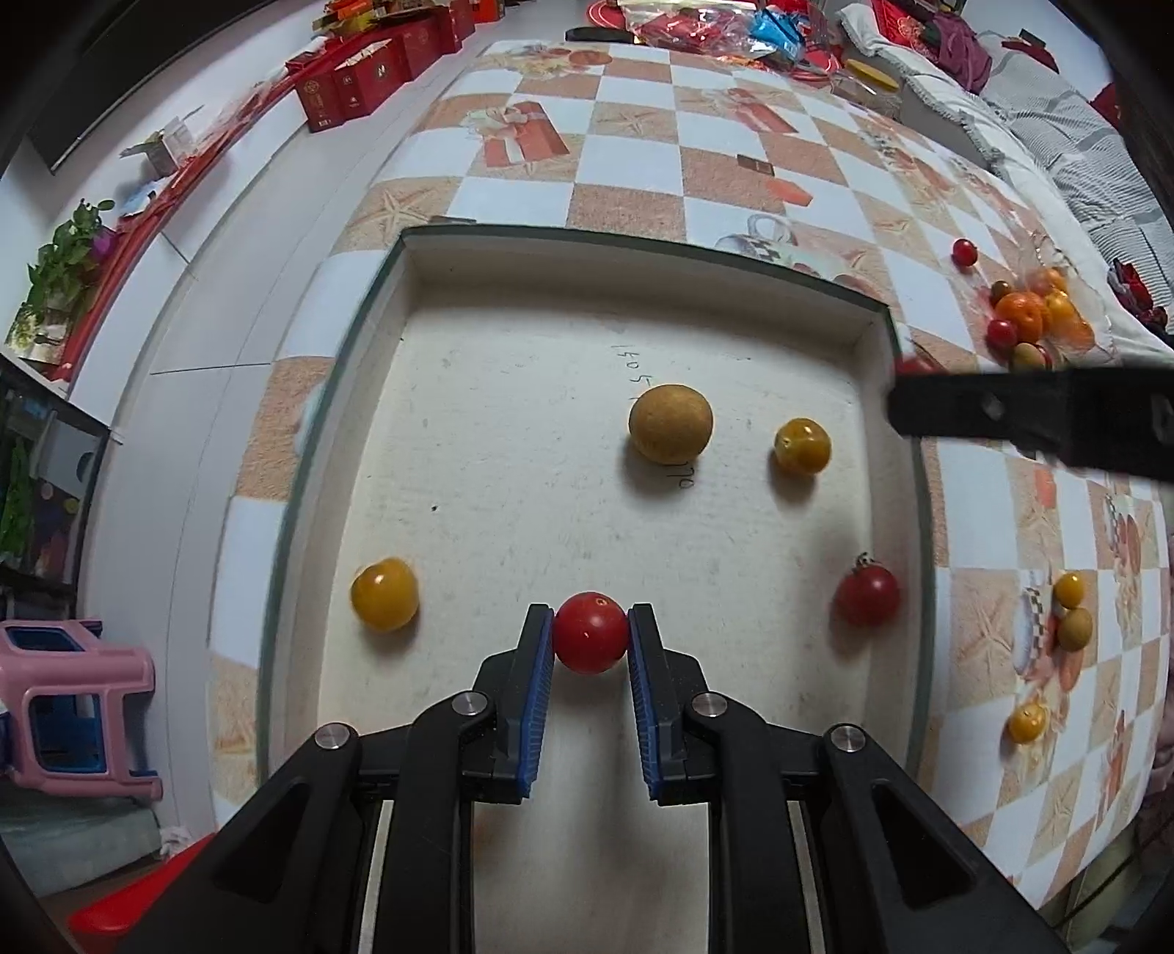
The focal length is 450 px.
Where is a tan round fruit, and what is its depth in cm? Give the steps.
Location: (670, 424)
Opposite edges: (628, 425), (713, 425)
Apparent size = 713 - 628 = 85 px
Real size: about 2.7 cm
Distance = focal length * real size / apparent size = 450 * 2.7 / 85 = 14.3 cm
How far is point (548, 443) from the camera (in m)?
0.157
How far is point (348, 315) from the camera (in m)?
0.171
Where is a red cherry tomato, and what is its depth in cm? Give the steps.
Location: (591, 632)
Opposite edges: (590, 591), (590, 674)
Apparent size = 674 - 591 = 83 px
Real size: about 2.2 cm
Distance = focal length * real size / apparent size = 450 * 2.2 / 83 = 11.9 cm
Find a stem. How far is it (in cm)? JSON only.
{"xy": [865, 561], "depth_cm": 14.1}
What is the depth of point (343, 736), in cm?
6.4
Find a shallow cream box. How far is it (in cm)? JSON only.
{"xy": [412, 382], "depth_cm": 16.3}
